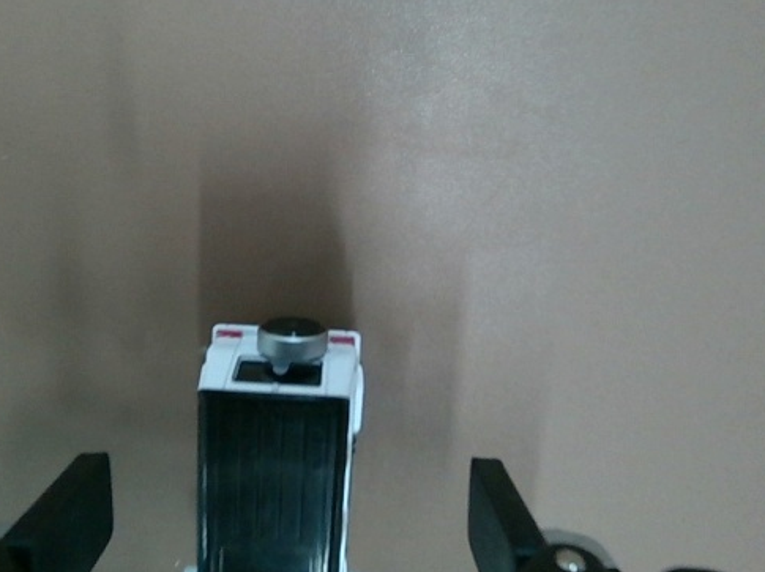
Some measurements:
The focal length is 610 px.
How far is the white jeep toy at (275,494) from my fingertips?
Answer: 12 millimetres.
